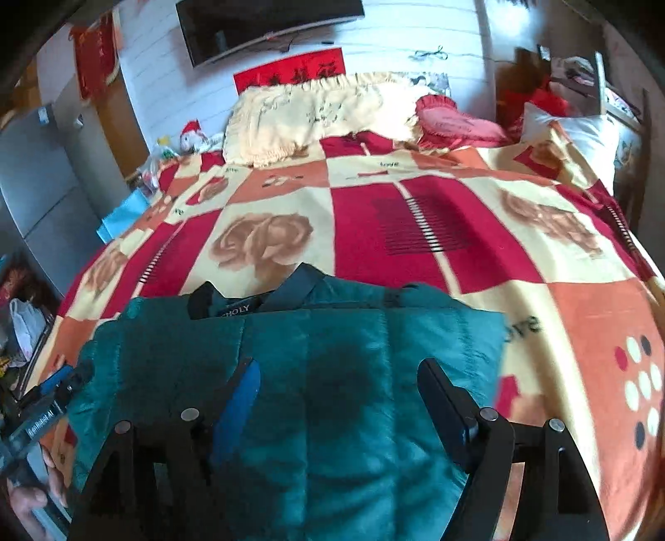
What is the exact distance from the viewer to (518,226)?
31.0 centimetres

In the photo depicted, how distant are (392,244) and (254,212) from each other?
0.302 m

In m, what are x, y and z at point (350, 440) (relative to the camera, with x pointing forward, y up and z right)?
(0.128, -0.081, 0.009)

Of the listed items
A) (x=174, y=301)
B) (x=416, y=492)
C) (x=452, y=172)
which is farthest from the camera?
(x=452, y=172)

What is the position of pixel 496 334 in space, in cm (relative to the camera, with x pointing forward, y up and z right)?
(16.0, -2.8, 11.9)

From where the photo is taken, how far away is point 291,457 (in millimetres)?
126

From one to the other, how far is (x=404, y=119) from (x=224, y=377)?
1.004 meters

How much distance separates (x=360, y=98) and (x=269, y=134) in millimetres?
371

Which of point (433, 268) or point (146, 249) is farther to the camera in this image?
point (146, 249)

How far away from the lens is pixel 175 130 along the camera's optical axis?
0.942 meters

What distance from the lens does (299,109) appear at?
2.545 feet

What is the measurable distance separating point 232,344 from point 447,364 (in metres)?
0.150

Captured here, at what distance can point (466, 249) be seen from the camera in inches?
11.87

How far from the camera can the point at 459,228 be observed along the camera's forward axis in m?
0.329

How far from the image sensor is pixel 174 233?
51.8 cm

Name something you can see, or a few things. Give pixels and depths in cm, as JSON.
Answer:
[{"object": "cream fringed pillow", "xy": [308, 117], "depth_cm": 77.9}]

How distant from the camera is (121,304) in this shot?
0.377 meters

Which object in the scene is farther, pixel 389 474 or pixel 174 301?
pixel 174 301
